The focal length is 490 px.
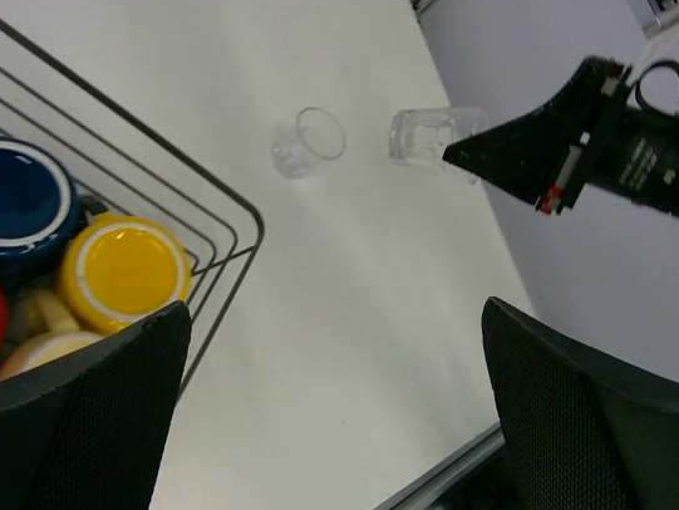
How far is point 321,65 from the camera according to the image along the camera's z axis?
672 millimetres

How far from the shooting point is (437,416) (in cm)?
59.6

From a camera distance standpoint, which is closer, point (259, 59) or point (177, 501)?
point (177, 501)

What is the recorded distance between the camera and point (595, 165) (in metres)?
0.31

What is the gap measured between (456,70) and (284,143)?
19.54 inches

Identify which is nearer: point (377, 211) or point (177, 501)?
point (177, 501)

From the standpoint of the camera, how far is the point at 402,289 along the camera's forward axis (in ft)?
2.06

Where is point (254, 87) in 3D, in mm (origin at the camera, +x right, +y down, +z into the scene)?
(-103, -201, 587)

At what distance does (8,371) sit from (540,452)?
27.6 cm

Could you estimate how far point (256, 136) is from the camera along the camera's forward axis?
0.57 m

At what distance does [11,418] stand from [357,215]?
0.56 metres

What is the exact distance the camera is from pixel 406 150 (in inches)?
16.35

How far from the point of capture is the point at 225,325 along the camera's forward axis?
18.55 inches

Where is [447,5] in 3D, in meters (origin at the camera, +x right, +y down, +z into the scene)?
(0.198, -0.457, 0.890)

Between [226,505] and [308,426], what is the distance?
0.10 meters

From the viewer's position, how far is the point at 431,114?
0.41 m

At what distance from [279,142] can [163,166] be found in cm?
14.9

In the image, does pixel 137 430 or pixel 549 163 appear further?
pixel 549 163

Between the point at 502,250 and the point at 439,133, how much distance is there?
0.45 m

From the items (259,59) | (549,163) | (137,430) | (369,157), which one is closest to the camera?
(137,430)

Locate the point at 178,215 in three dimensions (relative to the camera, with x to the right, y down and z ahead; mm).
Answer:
(-157, -39, 479)

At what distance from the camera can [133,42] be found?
507 mm

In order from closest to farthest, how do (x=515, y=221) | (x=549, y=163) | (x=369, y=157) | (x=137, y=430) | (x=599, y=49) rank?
(x=137, y=430)
(x=549, y=163)
(x=369, y=157)
(x=599, y=49)
(x=515, y=221)
